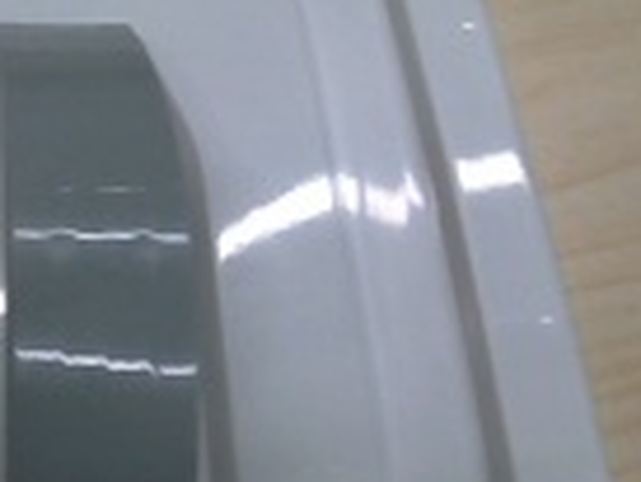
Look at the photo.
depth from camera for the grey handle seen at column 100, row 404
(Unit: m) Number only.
0.125
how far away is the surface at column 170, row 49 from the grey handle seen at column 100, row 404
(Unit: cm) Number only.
9.1
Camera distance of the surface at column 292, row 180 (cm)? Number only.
18.6
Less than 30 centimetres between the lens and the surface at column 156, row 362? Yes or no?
yes
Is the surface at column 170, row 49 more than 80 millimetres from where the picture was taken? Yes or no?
yes
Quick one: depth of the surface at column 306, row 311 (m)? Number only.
0.176
